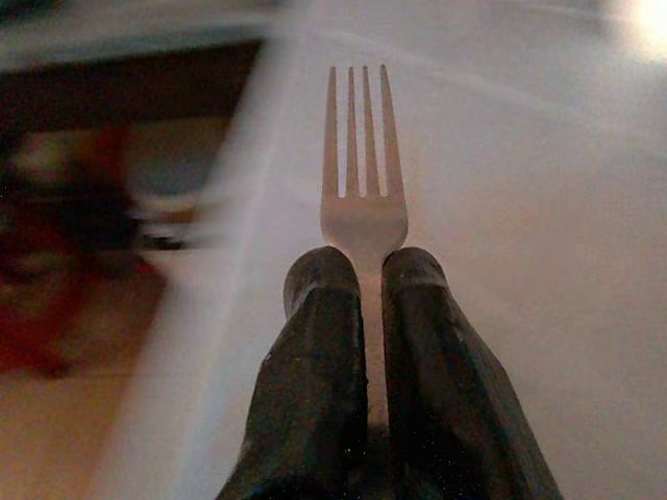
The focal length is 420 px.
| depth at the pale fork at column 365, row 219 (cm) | 11.5 |
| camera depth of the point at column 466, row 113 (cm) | 18.1 |
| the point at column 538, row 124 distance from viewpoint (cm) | 17.1 |
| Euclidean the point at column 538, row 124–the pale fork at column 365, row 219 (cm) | 10.2 |
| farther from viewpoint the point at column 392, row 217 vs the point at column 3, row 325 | point at column 3, row 325 |
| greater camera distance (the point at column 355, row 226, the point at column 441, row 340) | point at column 355, row 226 |
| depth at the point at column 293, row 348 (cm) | 6.5 |
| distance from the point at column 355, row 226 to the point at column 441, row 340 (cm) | 5.3 |
